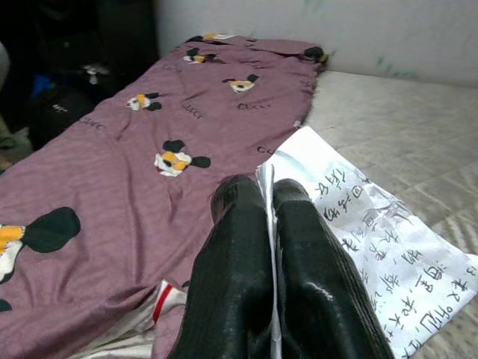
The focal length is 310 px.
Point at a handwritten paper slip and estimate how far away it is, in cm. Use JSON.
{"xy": [419, 280], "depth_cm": 10.8}
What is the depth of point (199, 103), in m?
0.918
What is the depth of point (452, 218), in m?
0.599
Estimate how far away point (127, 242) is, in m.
0.505
